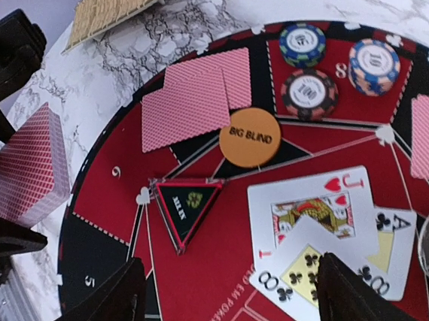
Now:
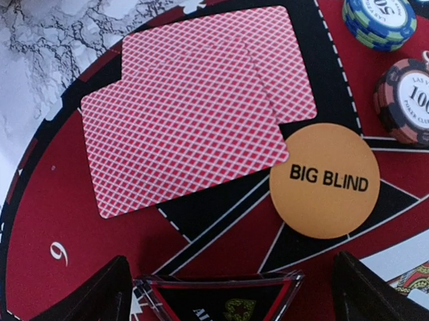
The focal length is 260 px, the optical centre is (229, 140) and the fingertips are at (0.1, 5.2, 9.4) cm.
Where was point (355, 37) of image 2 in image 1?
[285, 60]
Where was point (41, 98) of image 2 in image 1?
[121, 96]
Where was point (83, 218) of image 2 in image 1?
[133, 154]
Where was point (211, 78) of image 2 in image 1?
[203, 87]
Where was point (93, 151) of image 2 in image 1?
[144, 121]
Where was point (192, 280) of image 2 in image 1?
[176, 182]
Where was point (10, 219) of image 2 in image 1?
[93, 156]
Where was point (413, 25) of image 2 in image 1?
[321, 48]
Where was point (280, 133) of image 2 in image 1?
[228, 112]
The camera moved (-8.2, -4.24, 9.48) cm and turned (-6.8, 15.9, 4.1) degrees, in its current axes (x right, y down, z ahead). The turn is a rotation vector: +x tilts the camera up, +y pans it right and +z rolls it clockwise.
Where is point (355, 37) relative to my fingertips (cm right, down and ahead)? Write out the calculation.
In image 1: (285, 60)
Lens distortion: too large to triangulate
Depth by eye ≈ 11.7 cm
Right of the camera ≈ 6.5 cm
Down from the camera ≈ -5.3 cm
From the fingertips = (right, down, depth) - fingertips = (6.5, -5.3, 11.7) - (0.1, 5.2, 9.4) = (6.4, -10.5, 2.3) cm
Would closing now pinch that exact spot? no
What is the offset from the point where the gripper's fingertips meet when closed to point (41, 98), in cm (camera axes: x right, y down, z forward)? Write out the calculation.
In image 1: (121, 96)
Lens distortion: noticeable, but triangulation still works here
Without the rotation = (121, 96) rotated by (6.8, -15.9, -4.1) degrees = (12, 65)
Disparity in y = 65 - 98 = -33 px
Pixels from centre = 65 - 140 = -75 px
Depth = (focal length · move down - pixels from centre · move ahead) / disparity = (260 · (-4.24) - (-75) · 9.48) / (-33) = (-1102.4 - (-711)) / (-33) = -391.4 / (-33) = 11.9 cm
Right of the camera ≈ -10.6 cm
Down from the camera ≈ -2.3 cm
From the fingertips = (right, down, depth) - fingertips = (-10.6, -2.3, 11.9) - (0.1, 5.2, 9.4) = (-10.7, -7.5, 2.5) cm
Would closing now pinch that exact spot? no
